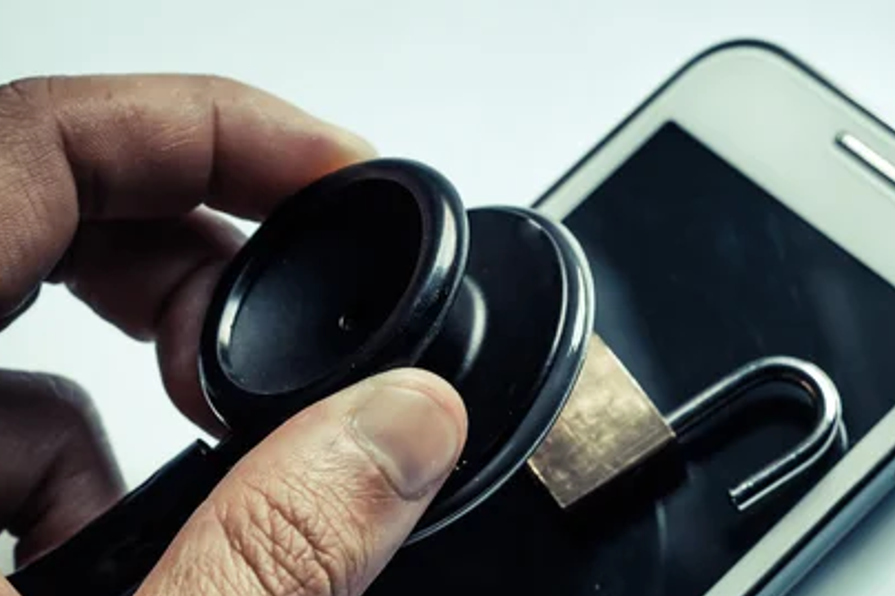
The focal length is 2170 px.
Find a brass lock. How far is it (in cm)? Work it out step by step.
Location: (643, 433)
Edges: (537, 448), (840, 413)
Span in the image = sqrt((840 - 537)^2 + (448 - 413)^2) = 305 px
Actual span ≈ 4.0 cm
Depth = focal length * actual span / span in the image = 2170 * 4.0 / 305 = 28.5 cm
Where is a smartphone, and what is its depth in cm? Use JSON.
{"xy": [674, 561], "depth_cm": 28.3}
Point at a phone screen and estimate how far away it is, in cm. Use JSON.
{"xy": [667, 528], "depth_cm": 28.6}
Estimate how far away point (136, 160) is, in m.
0.29
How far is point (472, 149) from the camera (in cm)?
32.3
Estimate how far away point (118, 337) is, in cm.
31.4
